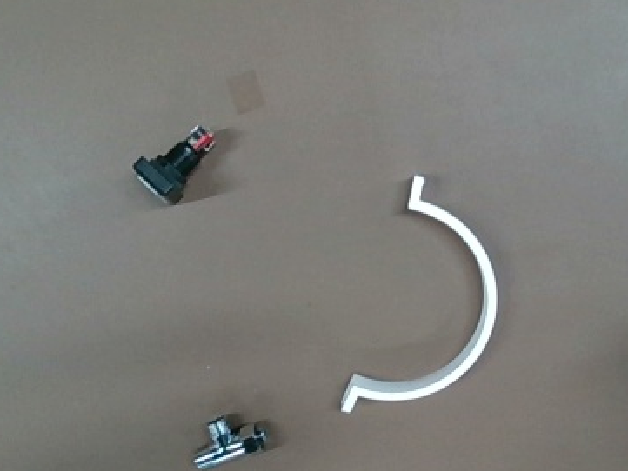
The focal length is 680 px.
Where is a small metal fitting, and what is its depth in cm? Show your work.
Pixel: (230, 442)
Endpoints: (220, 418), (234, 459)
Apparent size = √((234 - 220)² + (459 - 418)²) = 43 px
Physical size ≈ 3.7 cm
Depth = focal length · physical size / apparent size = 680 · 3.7 / 43 = 58.5 cm
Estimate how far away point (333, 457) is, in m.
0.565
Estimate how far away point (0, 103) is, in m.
0.536
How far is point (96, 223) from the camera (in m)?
0.547
